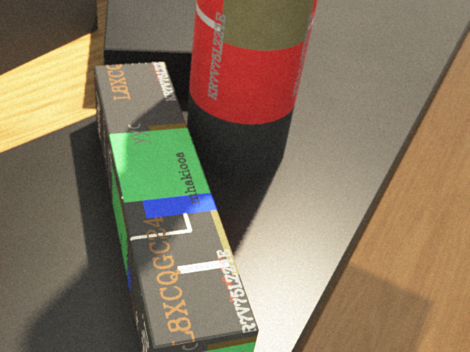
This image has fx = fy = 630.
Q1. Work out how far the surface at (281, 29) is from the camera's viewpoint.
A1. From the lens, the surface at (281, 29) is about 11.7 inches away.

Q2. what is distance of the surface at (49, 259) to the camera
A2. Relative to the camera, the surface at (49, 259) sits at a depth of 11.9 inches.

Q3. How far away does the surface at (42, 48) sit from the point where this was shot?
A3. The depth of the surface at (42, 48) is 16.7 inches.

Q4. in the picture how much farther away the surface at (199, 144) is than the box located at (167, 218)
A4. Along the depth axis, the surface at (199, 144) lies beyond the box located at (167, 218) by 3.1 inches.

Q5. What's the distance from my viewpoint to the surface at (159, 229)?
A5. The depth of the surface at (159, 229) is 10.7 inches.

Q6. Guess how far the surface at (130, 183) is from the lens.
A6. The surface at (130, 183) sits 11.4 inches from the camera.

